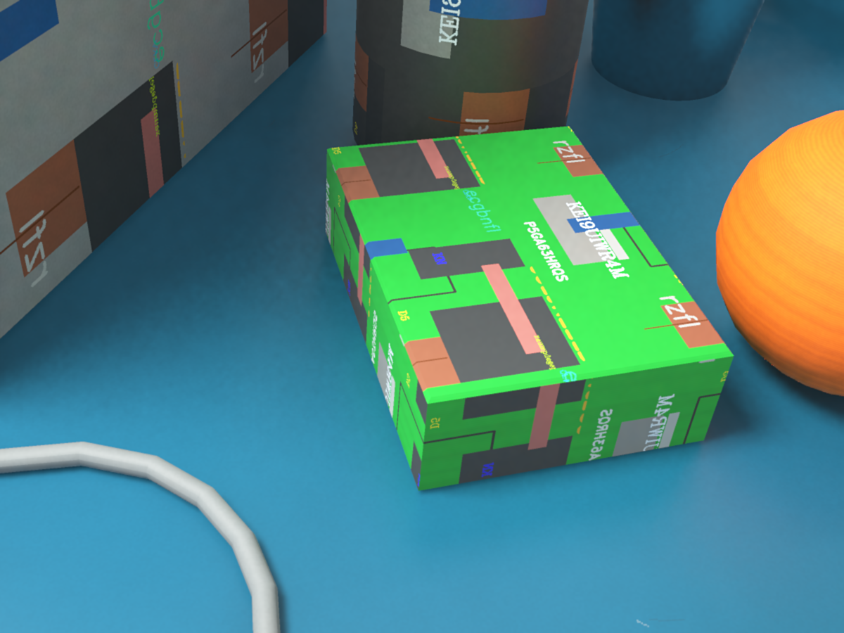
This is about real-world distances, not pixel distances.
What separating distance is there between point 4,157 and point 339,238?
0.264 feet

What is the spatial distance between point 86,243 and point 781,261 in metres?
0.165

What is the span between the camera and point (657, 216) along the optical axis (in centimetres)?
30.5

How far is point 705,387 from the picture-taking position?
0.226 meters

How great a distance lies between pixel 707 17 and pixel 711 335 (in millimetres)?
147

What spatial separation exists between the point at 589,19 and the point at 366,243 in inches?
7.75

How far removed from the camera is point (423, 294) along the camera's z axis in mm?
228

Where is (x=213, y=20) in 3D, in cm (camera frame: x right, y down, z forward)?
(-5.8, -8.2, 29.7)

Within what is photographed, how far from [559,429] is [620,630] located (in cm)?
4.2

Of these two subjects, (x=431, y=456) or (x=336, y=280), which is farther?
(x=336, y=280)

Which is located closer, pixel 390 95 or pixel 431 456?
pixel 431 456

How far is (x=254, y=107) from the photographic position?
33.4 cm

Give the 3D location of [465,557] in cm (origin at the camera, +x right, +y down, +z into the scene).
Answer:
(0.8, 4.7, 21.1)

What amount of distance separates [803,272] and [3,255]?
172 millimetres

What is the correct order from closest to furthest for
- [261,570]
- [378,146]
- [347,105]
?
[261,570] < [378,146] < [347,105]

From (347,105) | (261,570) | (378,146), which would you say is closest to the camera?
(261,570)

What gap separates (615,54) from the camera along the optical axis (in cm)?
35.4

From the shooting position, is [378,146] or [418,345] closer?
[418,345]

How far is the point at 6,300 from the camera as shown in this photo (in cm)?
24.5

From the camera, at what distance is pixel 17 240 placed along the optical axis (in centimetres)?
24.2

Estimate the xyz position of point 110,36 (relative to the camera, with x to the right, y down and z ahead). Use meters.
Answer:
(-0.073, -0.066, 0.253)

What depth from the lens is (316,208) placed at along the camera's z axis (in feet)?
0.970

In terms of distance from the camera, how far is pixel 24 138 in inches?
9.23
